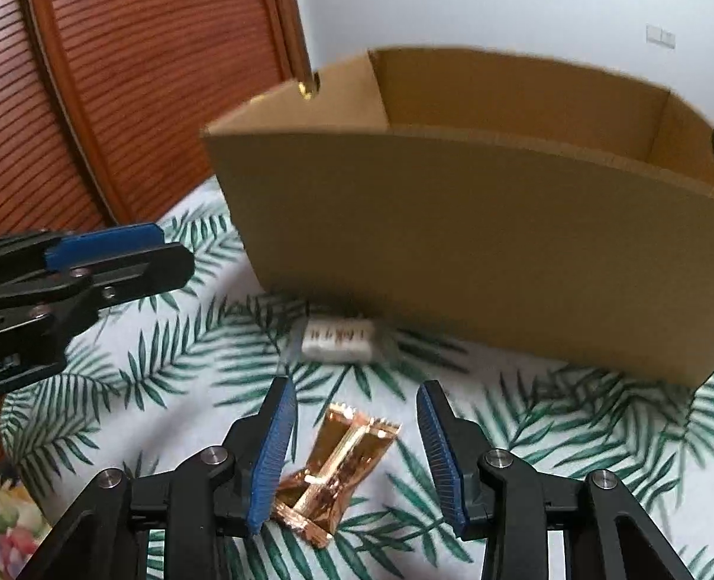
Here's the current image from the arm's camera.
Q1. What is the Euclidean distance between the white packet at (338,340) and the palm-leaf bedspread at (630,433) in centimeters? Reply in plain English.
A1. The actual distance between the white packet at (338,340) and the palm-leaf bedspread at (630,433) is close to 17.1 centimeters.

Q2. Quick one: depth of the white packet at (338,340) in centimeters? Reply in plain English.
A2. The scene depth at the white packet at (338,340) is 19.8 centimeters.

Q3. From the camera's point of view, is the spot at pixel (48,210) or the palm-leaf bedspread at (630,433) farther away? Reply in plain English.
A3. Between the palm-leaf bedspread at (630,433) and the spot at pixel (48,210), the object deeper in the scene is the spot at pixel (48,210).

